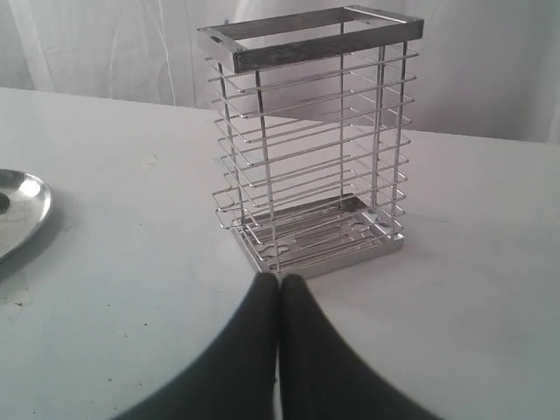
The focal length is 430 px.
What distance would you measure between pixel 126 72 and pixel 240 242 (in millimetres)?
655

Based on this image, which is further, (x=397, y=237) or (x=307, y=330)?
(x=397, y=237)

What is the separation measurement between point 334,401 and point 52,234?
475 millimetres

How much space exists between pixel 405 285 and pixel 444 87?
0.434 m

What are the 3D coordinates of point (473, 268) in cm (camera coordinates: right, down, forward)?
(18.0, 7.2, 40.1)

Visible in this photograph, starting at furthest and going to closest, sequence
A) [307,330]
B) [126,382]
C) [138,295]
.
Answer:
[138,295], [126,382], [307,330]

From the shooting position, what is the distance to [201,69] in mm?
877

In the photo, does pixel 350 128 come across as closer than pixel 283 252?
No

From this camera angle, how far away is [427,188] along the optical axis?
0.528 m

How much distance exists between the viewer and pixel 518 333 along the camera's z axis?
0.333 meters

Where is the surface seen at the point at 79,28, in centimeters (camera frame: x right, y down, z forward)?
(-43.5, -35.2, 94.8)

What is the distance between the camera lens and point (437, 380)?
0.303m

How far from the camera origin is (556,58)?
2.071 feet

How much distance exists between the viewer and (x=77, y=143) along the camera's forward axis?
0.677m

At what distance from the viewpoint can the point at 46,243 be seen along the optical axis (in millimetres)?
453

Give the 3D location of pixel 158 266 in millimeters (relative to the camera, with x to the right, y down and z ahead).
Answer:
(-115, 73, 414)

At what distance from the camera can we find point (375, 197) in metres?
0.474

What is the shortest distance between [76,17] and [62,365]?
2.771ft

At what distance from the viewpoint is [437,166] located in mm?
577

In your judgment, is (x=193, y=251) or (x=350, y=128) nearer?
(x=193, y=251)

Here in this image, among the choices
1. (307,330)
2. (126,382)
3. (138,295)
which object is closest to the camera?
(307,330)

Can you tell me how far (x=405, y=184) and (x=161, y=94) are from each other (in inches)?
23.65

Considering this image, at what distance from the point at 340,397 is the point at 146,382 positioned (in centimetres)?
28.4
